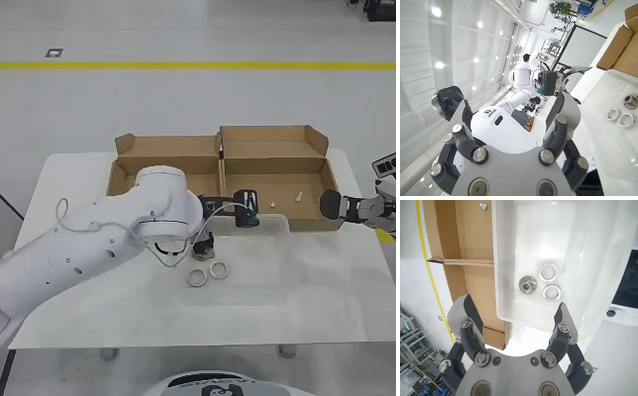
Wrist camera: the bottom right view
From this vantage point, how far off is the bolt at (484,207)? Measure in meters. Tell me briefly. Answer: The bolt at (484,207) lies at roughly 0.226 meters from the camera.
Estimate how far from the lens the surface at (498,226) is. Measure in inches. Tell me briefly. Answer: The distance from the camera to the surface at (498,226) is 6.5 inches.
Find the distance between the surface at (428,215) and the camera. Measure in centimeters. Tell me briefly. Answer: The surface at (428,215) appears at a camera distance of 34.1 centimeters.
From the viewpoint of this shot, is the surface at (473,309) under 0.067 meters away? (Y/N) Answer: N.
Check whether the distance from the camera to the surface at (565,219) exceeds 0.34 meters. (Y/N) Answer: N.
